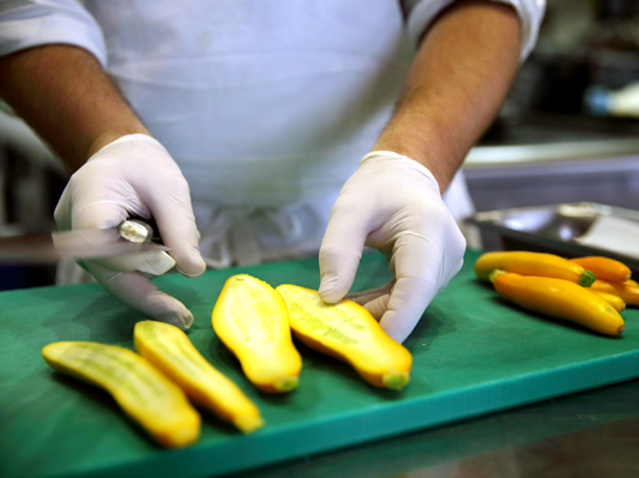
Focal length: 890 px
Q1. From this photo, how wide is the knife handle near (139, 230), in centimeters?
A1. Best guess: 2.4cm.

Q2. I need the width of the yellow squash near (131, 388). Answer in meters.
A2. I'd put it at 0.041m.

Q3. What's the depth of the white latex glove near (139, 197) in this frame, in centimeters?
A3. The camera is 92.9cm from the white latex glove near (139, 197).

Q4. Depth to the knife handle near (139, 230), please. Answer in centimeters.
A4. The depth is 86.6cm.

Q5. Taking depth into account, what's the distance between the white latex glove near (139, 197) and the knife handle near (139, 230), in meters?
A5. My estimate is 0.074m.

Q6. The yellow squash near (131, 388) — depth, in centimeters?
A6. 69.6cm or so.

